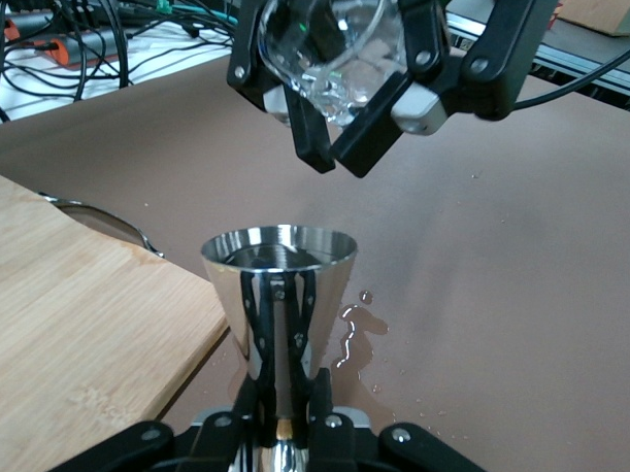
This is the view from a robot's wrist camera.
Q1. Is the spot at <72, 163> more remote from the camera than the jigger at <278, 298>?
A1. Yes.

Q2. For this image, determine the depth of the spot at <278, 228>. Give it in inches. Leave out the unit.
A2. 5.5

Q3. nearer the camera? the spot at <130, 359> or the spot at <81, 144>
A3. spot at <130, 359>

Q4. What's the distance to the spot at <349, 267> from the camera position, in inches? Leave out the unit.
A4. 4.4

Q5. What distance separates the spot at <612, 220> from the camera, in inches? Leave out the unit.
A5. 19.5

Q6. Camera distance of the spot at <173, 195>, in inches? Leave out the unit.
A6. 13.4

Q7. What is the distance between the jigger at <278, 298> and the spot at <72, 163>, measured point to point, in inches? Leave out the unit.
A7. 12.7

